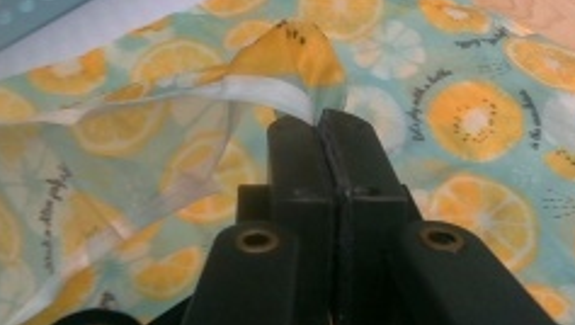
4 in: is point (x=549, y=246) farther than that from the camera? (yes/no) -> Yes.
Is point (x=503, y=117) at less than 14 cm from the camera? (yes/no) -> No.
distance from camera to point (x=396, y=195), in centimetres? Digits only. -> 8
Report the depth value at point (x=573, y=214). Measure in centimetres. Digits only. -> 25
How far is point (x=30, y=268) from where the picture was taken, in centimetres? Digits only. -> 23
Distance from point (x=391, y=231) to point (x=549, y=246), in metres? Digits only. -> 0.20
